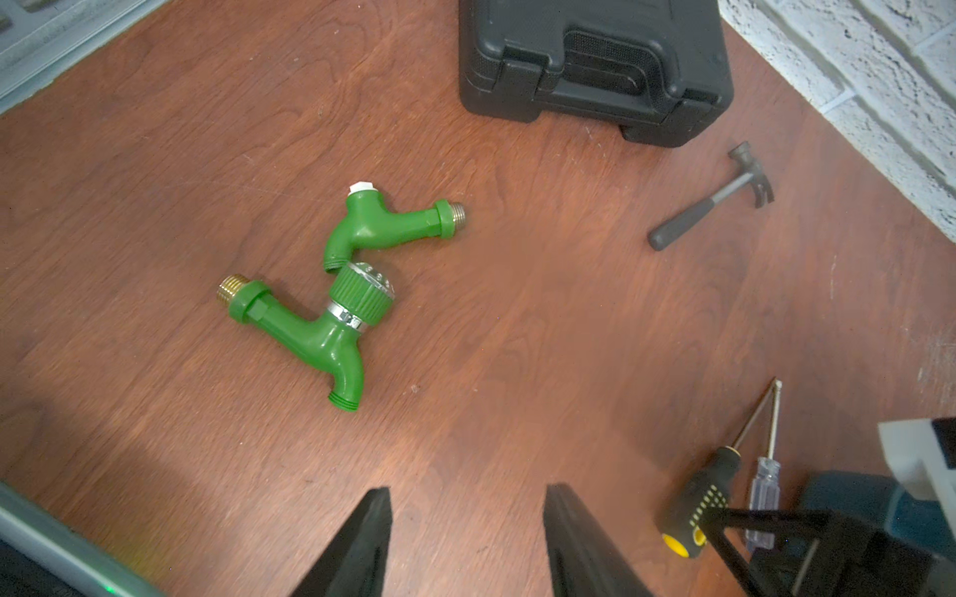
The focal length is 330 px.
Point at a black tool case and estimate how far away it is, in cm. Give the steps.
Location: (625, 63)
Opposite edges: (459, 73), (729, 73)
Apparent span = 729 - 459 = 270 px
Real span ~ 23.2 cm
Depth = focal length * real span / apparent span = 330 * 23.2 / 270 = 28.4 cm
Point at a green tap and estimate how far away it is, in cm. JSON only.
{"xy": [370, 229], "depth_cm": 23.6}
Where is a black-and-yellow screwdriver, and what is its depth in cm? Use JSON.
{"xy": [705, 492], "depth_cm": 26.2}
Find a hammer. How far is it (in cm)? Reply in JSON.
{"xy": [682, 222], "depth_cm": 32.2}
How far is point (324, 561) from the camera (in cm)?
6.6
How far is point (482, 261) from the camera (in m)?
0.275
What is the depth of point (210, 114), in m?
0.245
